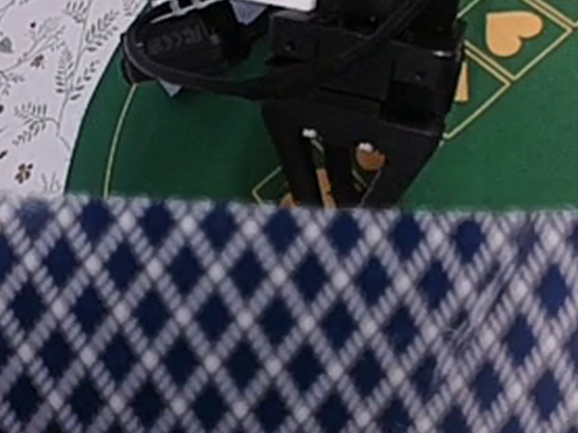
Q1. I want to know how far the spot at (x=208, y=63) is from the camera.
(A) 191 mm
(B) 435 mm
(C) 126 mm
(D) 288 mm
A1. D

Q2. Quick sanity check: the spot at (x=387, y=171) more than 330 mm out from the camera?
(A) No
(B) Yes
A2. A

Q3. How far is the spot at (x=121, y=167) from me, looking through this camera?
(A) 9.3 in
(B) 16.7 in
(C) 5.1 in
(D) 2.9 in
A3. B

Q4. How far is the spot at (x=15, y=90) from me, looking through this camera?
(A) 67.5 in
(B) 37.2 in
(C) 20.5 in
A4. C

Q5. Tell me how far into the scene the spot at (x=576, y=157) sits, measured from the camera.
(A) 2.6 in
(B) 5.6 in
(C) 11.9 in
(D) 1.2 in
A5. C

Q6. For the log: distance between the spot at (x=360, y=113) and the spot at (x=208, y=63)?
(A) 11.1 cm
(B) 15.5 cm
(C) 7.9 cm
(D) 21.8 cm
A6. C

